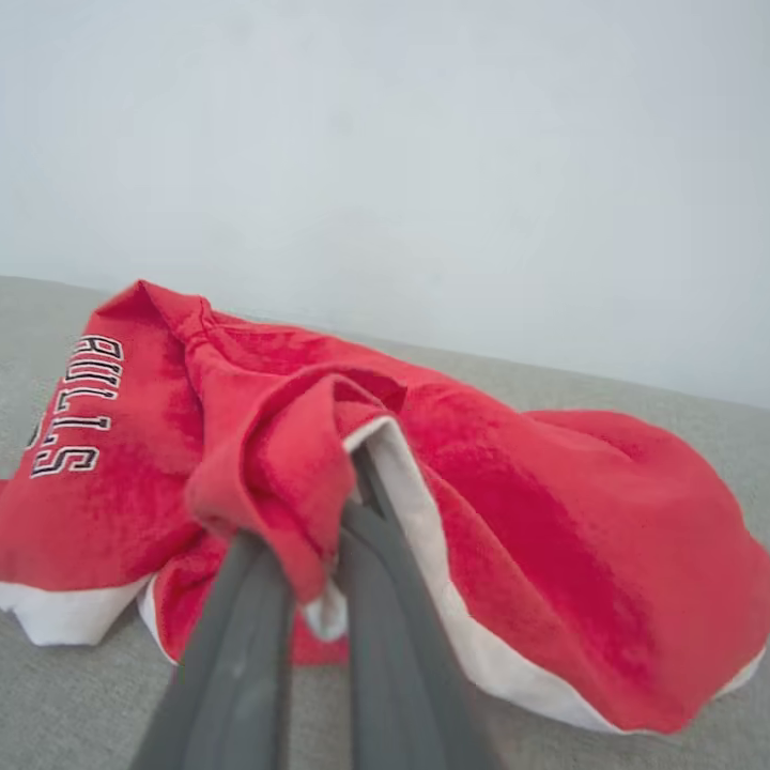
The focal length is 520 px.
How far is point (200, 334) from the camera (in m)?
0.216
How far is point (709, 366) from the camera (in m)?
0.475
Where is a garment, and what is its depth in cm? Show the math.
Position in the image: (598, 570)
Opposite edges: (29, 445), (764, 647)
Apparent size = √((764 − 29)² + (647 − 445)²) = 762 px
Actual size ≈ 26.2 cm
Depth = focal length × actual size / apparent size = 520 × 26.2 / 762 = 17.9 cm
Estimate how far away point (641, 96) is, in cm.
39.9
